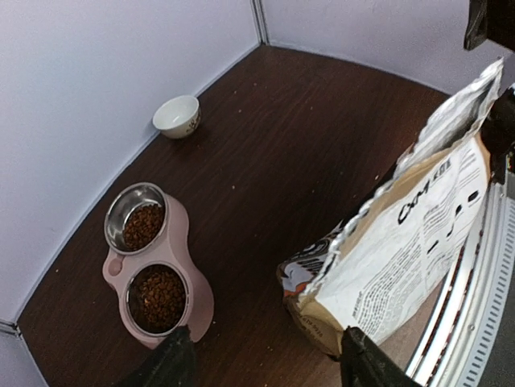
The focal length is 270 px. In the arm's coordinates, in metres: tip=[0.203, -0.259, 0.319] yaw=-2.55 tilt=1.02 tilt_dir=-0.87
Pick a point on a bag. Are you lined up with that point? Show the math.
Bag: at (410, 234)
Going straight down, the gripper lands at: (303, 354)
Error right in the picture ≈ 0.096 m
Error up in the picture ≈ 0.075 m
Picture right, in the arm's axes = (cos(yaw), sin(yaw)) = (cos(-2.55), sin(-2.55)) = (-0.830, -0.558)
Picture up, in the arm's axes = (-sin(yaw), cos(yaw)) = (0.558, -0.830)
Move = error right × picture right + error up × picture up = 0.096 × (-0.830, -0.558) + 0.075 × (0.558, -0.830) = (-0.038, -0.116) m
Target = tip + move = (0.203, -0.259) + (-0.038, -0.116) = (0.165, -0.375) m
Distance to move = √((-0.038)² + (-0.116)²) = 0.122 m
Lined up (within 0.02 m)? 0.122 ≥ 0.02, so no
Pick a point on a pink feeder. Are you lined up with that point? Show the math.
Pink feeder: at (195, 282)
Going straight down, the gripper lands at: (303, 354)
Error right in the picture ≈ -0.157 m
Error up in the picture ≈ 0.104 m
Picture right, in the arm's axes = (cos(yaw), sin(yaw)) = (cos(-2.55), sin(-2.55)) = (-0.830, -0.558)
Picture up, in the arm's axes = (-sin(yaw), cos(yaw)) = (0.558, -0.830)
Move = error right × picture right + error up × picture up = -0.157 × (-0.830, -0.558) + 0.104 × (0.558, -0.830) = (0.188, 0.001) m
Target = tip + move = (0.203, -0.259) + (0.188, 0.001) = (0.391, -0.258) m
Distance to move = √(0.188² + 0.001²) = 0.188 m
Lined up (within 0.02 m)? 0.188 ≥ 0.02, so no
